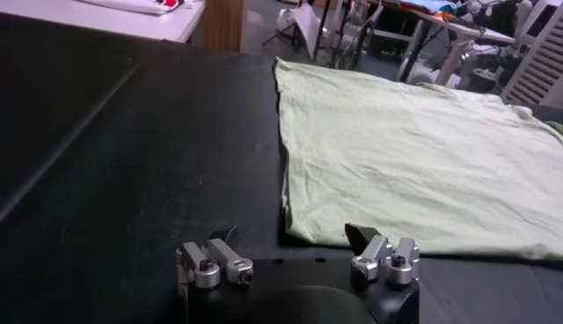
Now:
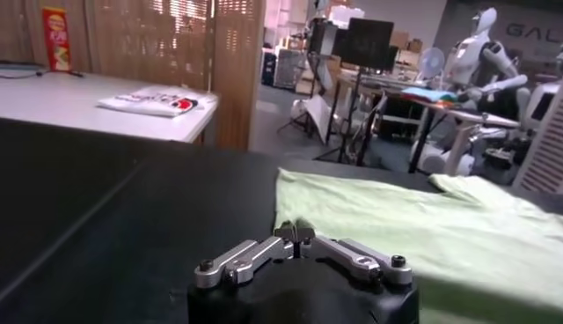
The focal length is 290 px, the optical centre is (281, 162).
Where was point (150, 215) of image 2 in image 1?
[161, 110]
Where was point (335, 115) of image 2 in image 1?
[324, 28]
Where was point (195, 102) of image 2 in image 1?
[182, 1]
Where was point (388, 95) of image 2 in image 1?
[384, 4]
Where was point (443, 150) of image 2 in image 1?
[432, 69]
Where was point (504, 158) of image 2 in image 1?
[490, 79]
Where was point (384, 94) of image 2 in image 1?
[381, 3]
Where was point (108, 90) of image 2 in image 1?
out of view
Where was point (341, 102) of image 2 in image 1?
[332, 13]
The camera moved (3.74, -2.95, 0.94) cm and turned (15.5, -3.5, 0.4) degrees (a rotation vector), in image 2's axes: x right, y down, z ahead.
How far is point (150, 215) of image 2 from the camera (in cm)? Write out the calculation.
Match in image 1: (161, 110)
Lens distortion: small
Corrected for the turn = (161, 110) rotated by (-15.5, 3.5, -0.4) degrees = (182, 190)
Shift in x = 182 − 150 = 32 px
Pixels from centre = 182 − 281 = -99 px
Depth = (focal length × move right − pixels from centre × move ahead) ÷ shift = (290 × 3.74 − (-99) × 0.94) ÷ 32 = (1084.6 − (-93.06)) ÷ 32 = 1177.66 ÷ 32 = 36.8 cm
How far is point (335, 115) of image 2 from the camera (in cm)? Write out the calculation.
Match in image 1: (324, 28)
Lens distortion: small
Corrected for the turn = (324, 28) rotated by (-15.5, 3.5, -0.4) degrees = (338, 113)
Shift in x = 338 − 335 = 3 px, too small to triangulate
Estimated depth ≈ 356.1 cm
